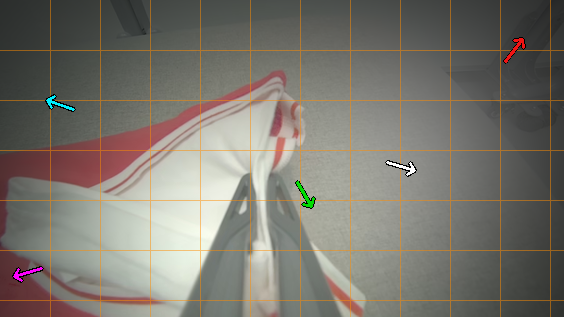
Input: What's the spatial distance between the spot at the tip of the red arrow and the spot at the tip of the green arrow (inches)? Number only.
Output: 31.2
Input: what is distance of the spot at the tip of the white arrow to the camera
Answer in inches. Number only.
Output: 7.7
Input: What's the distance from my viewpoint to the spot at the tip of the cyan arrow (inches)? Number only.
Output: 9.1
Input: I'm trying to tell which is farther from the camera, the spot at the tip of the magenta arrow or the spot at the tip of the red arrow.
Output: spot at the tip of the red arrow
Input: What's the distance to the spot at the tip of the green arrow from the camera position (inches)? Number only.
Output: 6.8
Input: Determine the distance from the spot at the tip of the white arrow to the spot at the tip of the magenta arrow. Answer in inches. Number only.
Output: 10.4
